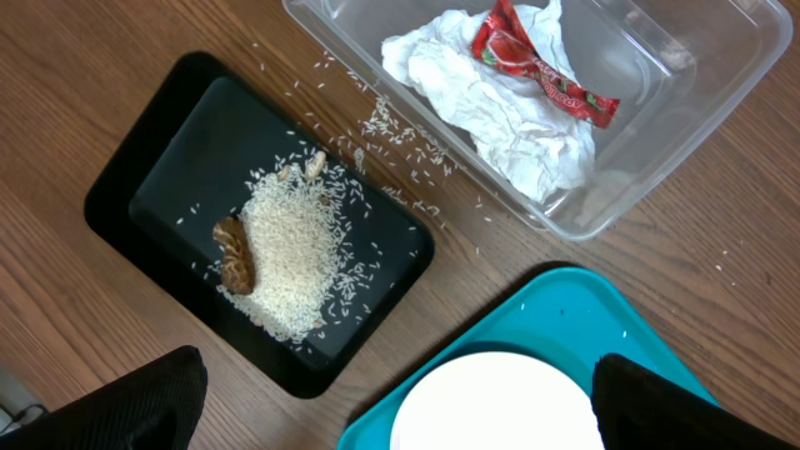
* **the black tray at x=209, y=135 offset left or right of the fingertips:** Left by 18 centimetres
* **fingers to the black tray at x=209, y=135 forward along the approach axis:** 30 centimetres
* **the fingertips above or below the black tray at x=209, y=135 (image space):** Below
